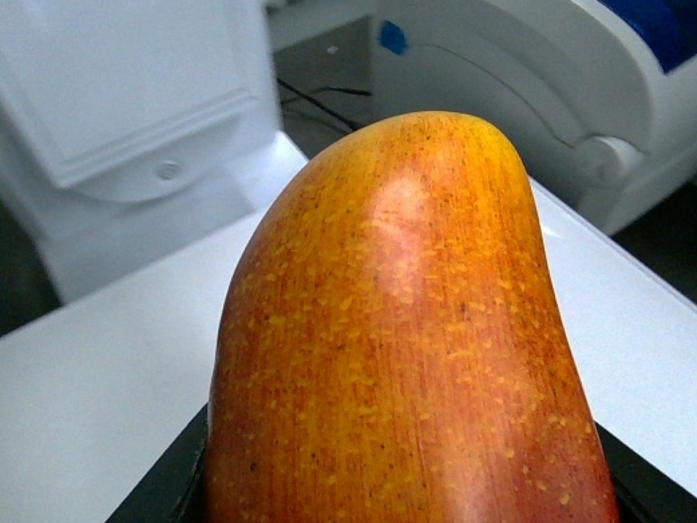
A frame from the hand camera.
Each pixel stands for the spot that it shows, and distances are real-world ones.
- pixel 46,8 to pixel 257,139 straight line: 15.8 centimetres
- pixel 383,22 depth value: 36.4 centimetres
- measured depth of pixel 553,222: 28.6 centimetres
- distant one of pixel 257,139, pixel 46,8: Pixel 257,139
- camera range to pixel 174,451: 7.9 centimetres
